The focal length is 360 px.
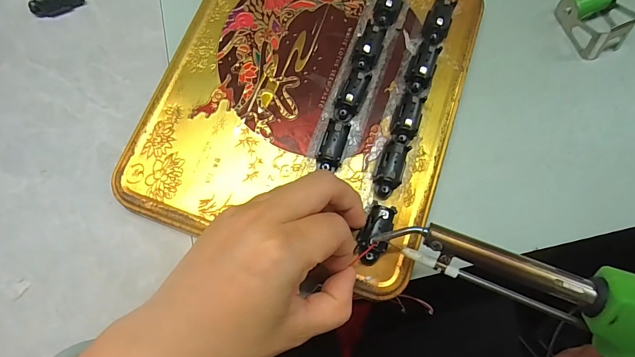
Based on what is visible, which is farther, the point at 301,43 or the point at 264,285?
the point at 301,43

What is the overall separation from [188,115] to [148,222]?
0.243ft

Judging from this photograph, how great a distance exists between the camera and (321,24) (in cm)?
25.1

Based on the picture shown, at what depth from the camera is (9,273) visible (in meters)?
0.22

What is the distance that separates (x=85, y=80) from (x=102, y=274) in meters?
0.13

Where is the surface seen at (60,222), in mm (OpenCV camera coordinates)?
(-163, 28, 227)

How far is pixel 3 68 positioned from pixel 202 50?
14.0 cm

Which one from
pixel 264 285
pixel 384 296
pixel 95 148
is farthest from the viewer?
pixel 95 148

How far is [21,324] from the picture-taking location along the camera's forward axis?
0.21 meters

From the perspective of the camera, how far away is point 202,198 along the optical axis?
221 mm

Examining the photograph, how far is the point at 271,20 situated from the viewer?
0.25m

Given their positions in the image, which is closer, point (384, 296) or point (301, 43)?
point (384, 296)

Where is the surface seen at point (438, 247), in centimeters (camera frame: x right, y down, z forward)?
(6.2, 3.5, 18.3)

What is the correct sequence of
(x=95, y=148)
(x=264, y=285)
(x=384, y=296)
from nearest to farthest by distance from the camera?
(x=264, y=285)
(x=384, y=296)
(x=95, y=148)

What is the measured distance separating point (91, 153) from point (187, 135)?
0.07 metres

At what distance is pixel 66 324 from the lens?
0.702ft

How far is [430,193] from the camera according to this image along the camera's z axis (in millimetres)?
229

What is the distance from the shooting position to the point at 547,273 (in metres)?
0.17

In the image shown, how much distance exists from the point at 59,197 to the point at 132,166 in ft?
0.18

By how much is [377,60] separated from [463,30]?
0.07 metres

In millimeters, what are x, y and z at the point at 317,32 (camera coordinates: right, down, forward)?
(0, -102, 250)

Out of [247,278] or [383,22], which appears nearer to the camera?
[247,278]

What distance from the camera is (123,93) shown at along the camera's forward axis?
249 mm
